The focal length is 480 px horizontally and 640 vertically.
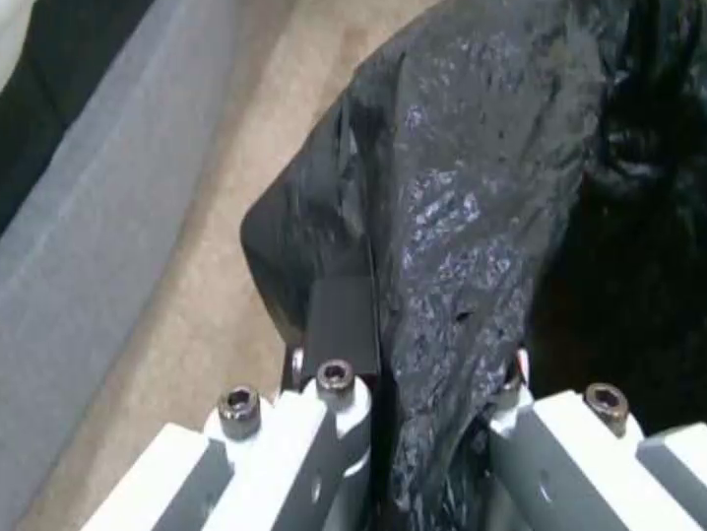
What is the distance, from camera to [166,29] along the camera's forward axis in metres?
0.576

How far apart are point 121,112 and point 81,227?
102mm

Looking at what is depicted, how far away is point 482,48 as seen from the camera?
0.121 metres

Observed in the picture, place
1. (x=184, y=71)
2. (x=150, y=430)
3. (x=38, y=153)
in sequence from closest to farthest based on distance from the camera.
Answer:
(x=38, y=153)
(x=150, y=430)
(x=184, y=71)

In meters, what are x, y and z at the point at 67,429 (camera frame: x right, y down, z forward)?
(-0.304, 0.130, 0.508)

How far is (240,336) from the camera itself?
0.577 m

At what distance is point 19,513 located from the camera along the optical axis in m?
0.471

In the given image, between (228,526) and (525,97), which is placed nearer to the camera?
(228,526)

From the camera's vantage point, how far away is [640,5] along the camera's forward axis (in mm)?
141

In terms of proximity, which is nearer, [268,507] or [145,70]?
[268,507]

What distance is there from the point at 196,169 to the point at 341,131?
1.903ft

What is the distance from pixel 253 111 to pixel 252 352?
333 mm

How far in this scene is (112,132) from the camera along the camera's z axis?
1.624 ft

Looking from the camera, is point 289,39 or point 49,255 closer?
point 49,255

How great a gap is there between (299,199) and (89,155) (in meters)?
0.419

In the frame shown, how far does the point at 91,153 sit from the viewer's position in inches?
18.67

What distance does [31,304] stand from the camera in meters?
0.428

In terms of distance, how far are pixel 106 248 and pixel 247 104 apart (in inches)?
13.16

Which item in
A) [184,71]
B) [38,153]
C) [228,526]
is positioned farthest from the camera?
[184,71]

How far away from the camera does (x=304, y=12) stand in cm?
90.1

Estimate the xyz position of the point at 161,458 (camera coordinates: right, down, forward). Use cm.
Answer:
(-3.2, 2.4, 8.0)

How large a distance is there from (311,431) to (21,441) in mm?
488

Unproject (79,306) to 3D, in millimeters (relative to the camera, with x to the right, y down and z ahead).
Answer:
(-278, 31, 486)
